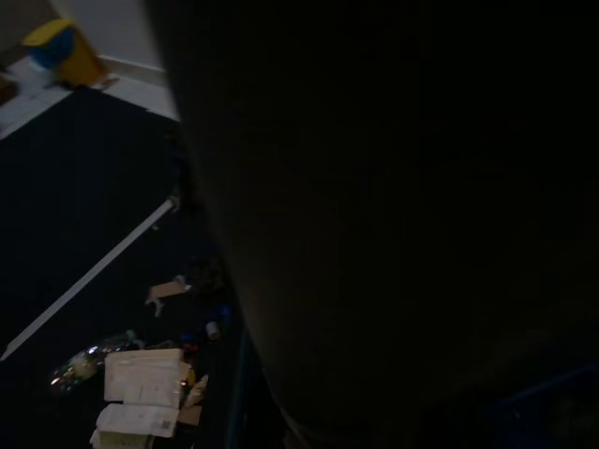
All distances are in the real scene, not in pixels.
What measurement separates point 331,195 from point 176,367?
821 mm

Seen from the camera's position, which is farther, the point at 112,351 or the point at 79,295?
the point at 79,295

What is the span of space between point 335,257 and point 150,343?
0.899 m

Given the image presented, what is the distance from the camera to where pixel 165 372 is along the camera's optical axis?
0.760 metres

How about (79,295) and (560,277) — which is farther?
(79,295)

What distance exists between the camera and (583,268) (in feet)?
0.146

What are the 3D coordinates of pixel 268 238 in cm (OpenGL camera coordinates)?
(-0.5, -0.2, -5.2)

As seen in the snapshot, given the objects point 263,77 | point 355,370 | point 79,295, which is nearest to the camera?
point 263,77

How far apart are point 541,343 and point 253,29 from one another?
71 mm

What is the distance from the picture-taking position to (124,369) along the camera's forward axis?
2.574 ft

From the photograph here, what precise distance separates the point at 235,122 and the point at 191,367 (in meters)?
0.820

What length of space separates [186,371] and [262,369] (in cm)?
77.5

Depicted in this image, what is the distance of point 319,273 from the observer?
5.2 cm

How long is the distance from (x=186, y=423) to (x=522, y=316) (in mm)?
796

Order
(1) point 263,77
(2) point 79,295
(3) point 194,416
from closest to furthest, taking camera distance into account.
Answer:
(1) point 263,77, (3) point 194,416, (2) point 79,295

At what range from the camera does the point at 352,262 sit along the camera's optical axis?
46mm

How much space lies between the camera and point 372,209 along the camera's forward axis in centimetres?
4.1

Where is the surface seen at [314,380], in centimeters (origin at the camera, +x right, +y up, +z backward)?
(0.2, -2.5, -6.0)

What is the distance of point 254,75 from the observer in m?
0.037

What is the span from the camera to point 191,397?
73.4 cm

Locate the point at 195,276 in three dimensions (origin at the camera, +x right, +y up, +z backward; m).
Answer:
(-0.254, -0.122, -0.884)

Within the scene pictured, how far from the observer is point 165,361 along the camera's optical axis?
0.773 metres

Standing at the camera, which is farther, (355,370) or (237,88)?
(355,370)
